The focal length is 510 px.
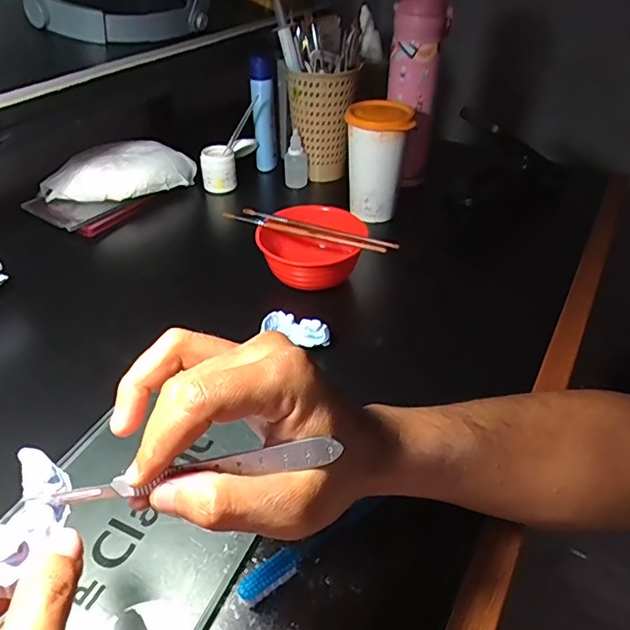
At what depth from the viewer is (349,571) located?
0.310m

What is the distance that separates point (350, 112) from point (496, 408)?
392 millimetres

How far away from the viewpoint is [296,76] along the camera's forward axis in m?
0.637

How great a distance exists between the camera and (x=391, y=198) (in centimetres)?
60.9

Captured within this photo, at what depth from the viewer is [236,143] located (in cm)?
68.5

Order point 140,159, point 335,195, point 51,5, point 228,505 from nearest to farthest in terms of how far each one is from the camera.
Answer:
point 228,505 < point 51,5 < point 140,159 < point 335,195

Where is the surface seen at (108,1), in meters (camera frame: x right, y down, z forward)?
(-0.287, -0.435, 0.715)

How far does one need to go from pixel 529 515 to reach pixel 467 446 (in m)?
0.063

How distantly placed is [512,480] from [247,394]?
6.71 inches

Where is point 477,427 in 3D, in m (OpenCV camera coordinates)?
(0.091, 0.063, 0.289)

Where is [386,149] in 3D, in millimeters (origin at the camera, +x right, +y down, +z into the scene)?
(78, -180, 559)

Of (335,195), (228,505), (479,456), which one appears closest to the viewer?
(228,505)

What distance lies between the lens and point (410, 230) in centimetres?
71.2

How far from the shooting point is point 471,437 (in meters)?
0.283

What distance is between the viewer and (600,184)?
72.7cm

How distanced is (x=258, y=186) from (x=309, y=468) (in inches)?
23.04

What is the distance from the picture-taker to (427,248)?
73.1 cm

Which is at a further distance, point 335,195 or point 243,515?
point 335,195

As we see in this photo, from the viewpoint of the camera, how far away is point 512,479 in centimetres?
29.2

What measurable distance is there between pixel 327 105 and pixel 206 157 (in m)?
0.169

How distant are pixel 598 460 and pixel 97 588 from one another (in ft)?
0.994

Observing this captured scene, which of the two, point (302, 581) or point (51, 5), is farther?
point (51, 5)

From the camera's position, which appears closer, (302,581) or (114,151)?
(302,581)
